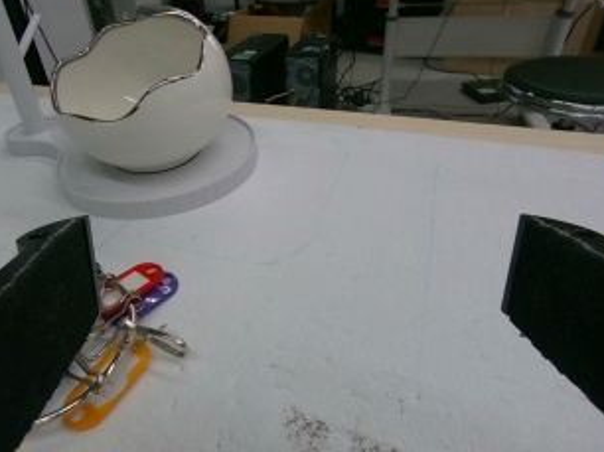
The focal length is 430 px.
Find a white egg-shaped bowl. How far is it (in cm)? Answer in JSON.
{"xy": [172, 62], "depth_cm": 35.5}
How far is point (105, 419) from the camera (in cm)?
18.6
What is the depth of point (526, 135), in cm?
38.1
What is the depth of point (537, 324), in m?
0.082
